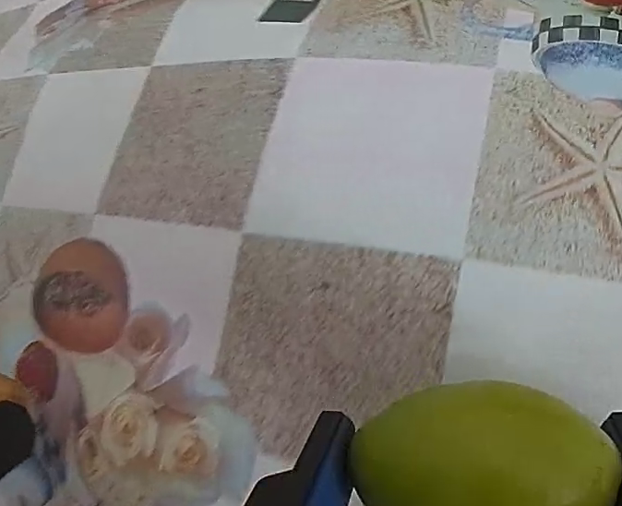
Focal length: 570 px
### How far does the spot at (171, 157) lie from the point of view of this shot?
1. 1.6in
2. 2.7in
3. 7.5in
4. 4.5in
3. 7.5in

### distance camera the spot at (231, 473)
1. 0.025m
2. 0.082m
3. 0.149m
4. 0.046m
3. 0.149m

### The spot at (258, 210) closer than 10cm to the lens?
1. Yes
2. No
2. No

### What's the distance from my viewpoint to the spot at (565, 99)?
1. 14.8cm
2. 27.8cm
1. 14.8cm

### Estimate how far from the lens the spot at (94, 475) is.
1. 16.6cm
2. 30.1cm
1. 16.6cm

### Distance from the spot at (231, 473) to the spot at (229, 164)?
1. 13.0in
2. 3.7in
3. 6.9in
2. 3.7in

